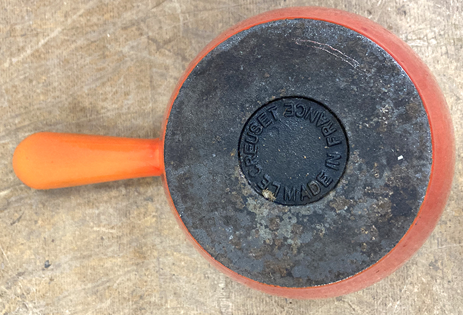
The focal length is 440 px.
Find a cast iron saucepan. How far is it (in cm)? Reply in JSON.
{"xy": [287, 153], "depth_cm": 27.5}
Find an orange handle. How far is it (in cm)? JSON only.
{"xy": [84, 159], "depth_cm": 30.4}
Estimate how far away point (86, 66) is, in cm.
36.2
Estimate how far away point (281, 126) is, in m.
0.276
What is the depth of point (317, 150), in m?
0.274
